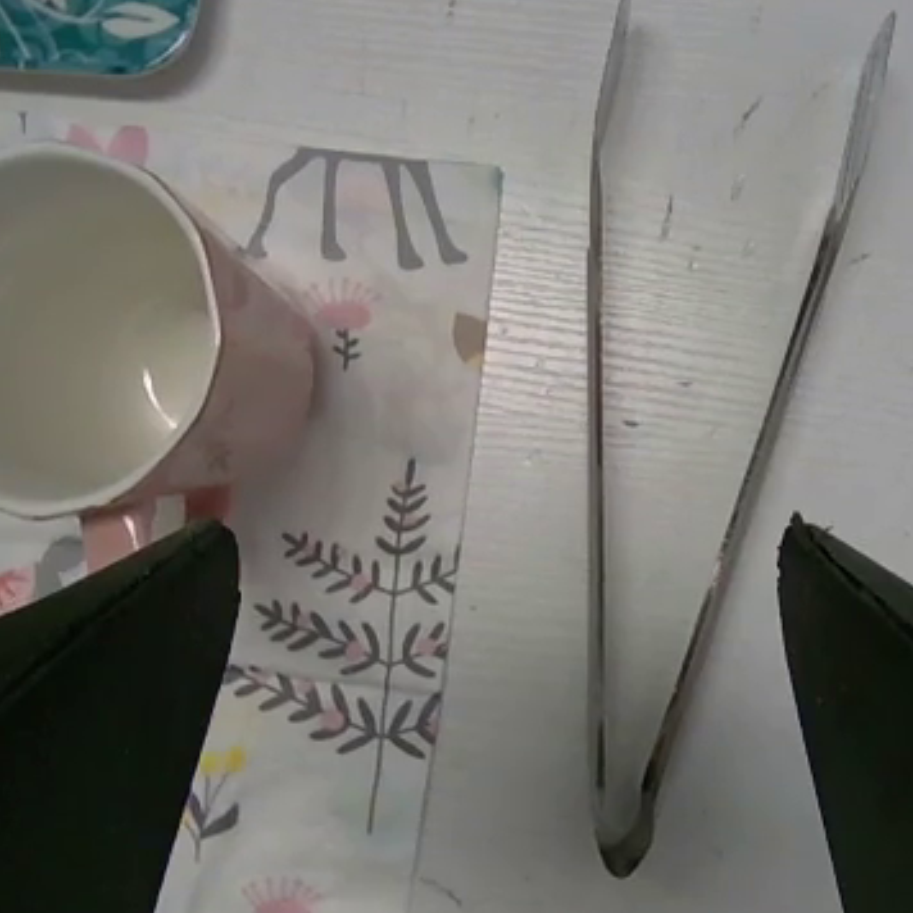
[request] To shove the pink mug toward the middle of the image, which side of it do you press on, left or right?
a) left
b) right
[reply] a)
[request] Which side of the pink mug is its far side from the gripper, right or left, as the camera sees it?
a) right
b) left
[reply] b)
